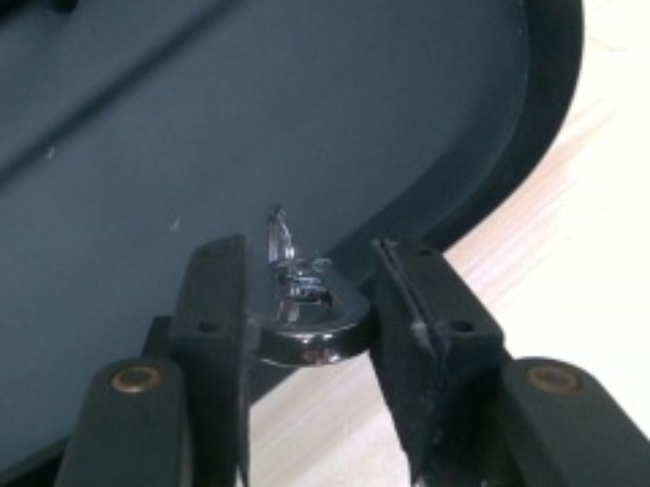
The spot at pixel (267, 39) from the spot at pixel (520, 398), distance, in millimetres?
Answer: 169 mm
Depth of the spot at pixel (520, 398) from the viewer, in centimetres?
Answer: 7.1 cm
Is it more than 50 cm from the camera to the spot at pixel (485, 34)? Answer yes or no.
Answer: no
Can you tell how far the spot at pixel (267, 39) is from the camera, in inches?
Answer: 8.2 in
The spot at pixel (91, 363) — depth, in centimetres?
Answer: 19.2 cm
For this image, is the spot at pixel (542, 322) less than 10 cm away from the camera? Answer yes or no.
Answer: no
